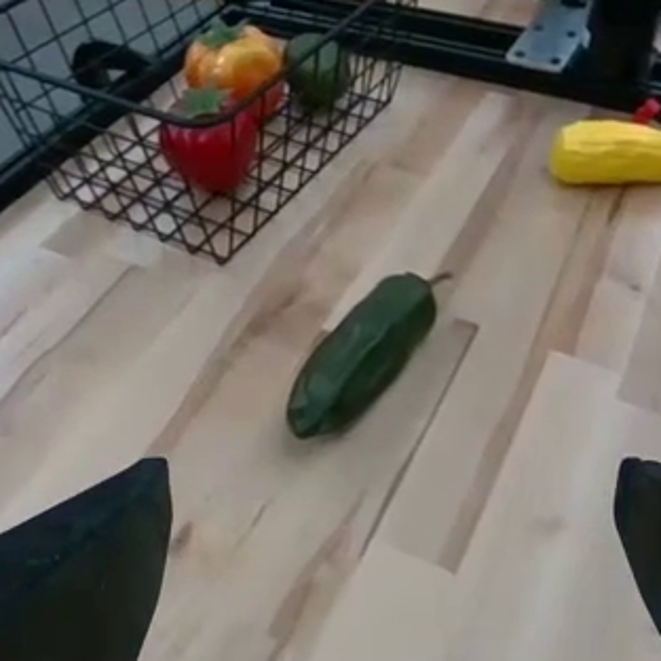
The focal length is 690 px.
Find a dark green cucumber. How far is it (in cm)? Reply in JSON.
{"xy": [362, 351], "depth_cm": 37.1}
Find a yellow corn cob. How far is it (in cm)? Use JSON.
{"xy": [634, 153], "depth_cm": 48.1}
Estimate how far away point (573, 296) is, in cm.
43.7
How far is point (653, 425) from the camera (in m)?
0.372
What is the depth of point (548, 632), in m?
0.305
